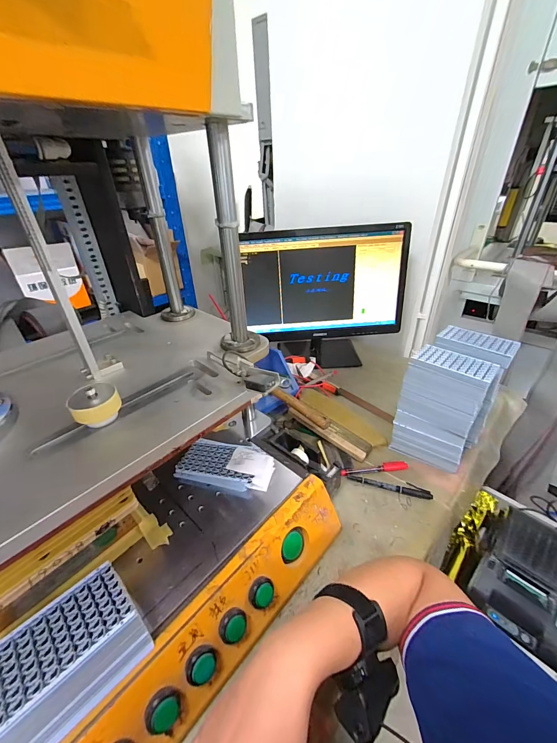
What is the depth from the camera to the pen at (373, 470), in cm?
56.0
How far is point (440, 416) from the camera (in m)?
0.500
